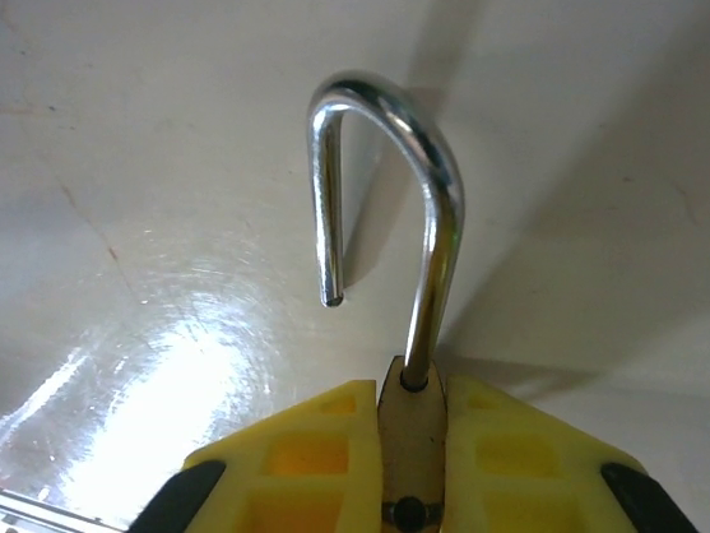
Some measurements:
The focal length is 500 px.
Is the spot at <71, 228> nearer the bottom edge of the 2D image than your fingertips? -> No.
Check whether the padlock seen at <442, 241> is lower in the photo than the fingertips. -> No.
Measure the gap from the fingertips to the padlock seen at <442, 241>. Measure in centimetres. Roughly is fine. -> 4 centimetres in a straight line.
